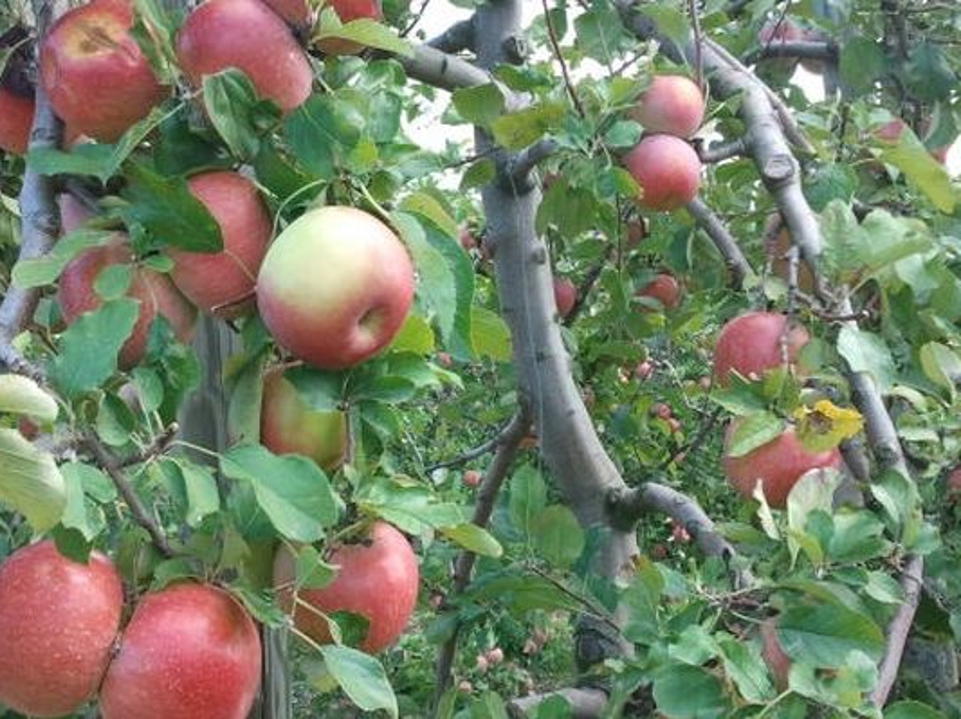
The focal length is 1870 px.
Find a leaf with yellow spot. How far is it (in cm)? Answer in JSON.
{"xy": [826, 426], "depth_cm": 137.8}
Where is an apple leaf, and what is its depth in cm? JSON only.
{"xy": [17, 474], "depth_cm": 98.3}
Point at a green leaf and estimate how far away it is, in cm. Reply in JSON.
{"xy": [0, 397], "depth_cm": 99.2}
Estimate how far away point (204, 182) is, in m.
1.20
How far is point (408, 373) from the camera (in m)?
1.21
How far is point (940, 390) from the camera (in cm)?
154.1
